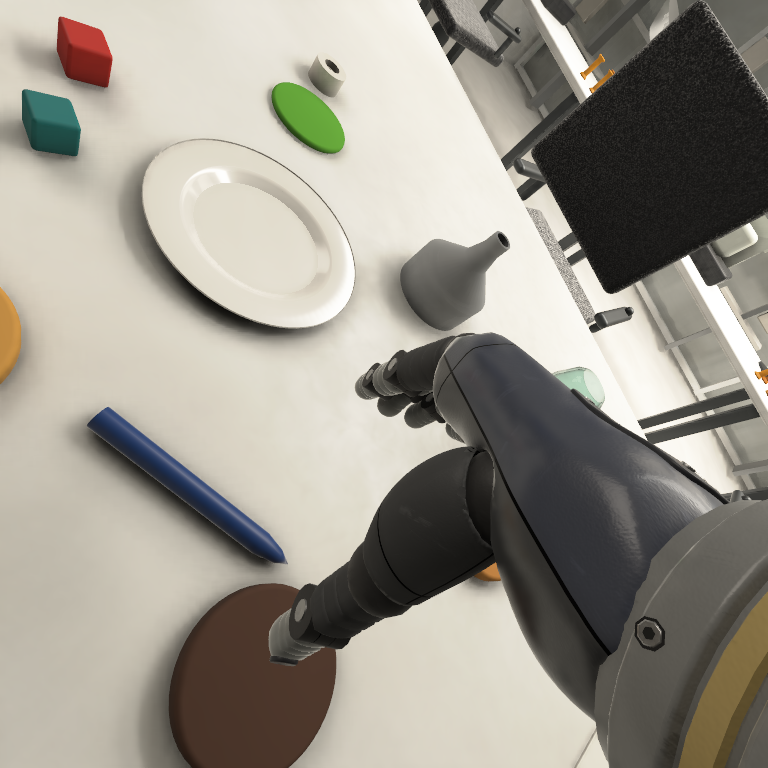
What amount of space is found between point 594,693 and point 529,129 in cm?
475.9

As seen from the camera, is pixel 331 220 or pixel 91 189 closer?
pixel 91 189

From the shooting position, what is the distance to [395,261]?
519 millimetres

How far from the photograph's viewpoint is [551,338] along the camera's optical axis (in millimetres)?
714

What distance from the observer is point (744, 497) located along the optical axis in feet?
4.460

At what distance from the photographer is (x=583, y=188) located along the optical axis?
1.066 m

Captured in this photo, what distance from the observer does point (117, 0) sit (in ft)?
1.315

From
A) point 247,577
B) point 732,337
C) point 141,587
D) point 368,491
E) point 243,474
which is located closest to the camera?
point 141,587

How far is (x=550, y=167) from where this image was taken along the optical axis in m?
1.110

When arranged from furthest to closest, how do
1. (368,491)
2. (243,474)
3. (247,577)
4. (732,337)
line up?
1. (732,337)
2. (368,491)
3. (243,474)
4. (247,577)

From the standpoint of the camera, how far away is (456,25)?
1.857 meters

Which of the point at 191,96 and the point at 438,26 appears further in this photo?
the point at 438,26

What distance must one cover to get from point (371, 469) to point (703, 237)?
0.986m

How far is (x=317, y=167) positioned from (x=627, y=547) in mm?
526

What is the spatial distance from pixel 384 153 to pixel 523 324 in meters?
0.332

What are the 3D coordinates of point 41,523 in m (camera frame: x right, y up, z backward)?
(-0.185, -0.075, -0.226)

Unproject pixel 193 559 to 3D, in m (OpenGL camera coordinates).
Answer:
(-0.120, -0.111, -0.264)

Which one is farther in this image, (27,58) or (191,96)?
(191,96)

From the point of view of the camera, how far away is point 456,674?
0.350 m

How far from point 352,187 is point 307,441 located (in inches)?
13.50

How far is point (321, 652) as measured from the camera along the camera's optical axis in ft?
0.894

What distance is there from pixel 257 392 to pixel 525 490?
0.285m

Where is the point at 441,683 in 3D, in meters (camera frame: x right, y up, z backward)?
(0.046, -0.242, -0.338)
